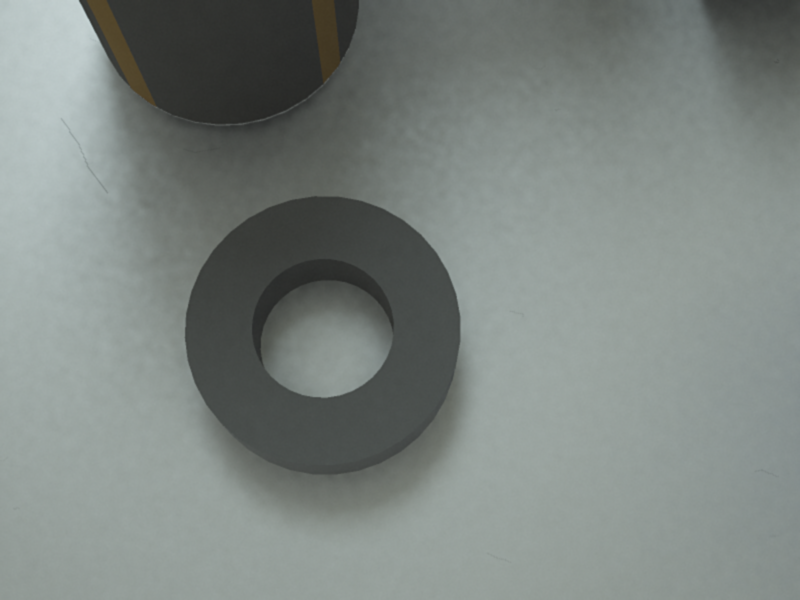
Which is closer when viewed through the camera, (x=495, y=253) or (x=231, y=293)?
(x=231, y=293)

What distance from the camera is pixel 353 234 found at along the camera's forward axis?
294mm

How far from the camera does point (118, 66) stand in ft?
1.009

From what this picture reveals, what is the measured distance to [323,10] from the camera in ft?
0.935

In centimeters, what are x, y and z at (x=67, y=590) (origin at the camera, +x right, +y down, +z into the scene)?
(-7.6, 6.6, 29.3)

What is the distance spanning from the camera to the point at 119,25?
27.2 cm

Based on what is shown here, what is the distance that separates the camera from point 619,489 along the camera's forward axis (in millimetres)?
299

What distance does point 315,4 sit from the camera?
10.96 inches

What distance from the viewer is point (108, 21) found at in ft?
0.900

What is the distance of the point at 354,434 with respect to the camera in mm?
283

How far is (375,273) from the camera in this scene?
29.2 centimetres

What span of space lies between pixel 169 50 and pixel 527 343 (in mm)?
107

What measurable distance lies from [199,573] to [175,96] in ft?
0.365

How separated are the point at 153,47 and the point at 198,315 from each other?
6.0 centimetres

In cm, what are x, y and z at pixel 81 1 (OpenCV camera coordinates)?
(-7.0, -6.5, 28.0)

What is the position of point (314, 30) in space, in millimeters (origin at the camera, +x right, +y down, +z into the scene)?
(-19, -61, 288)

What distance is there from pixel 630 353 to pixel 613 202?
0.125 feet

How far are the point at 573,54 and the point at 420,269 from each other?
76 millimetres

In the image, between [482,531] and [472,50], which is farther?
[472,50]

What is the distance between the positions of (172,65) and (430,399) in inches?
3.68
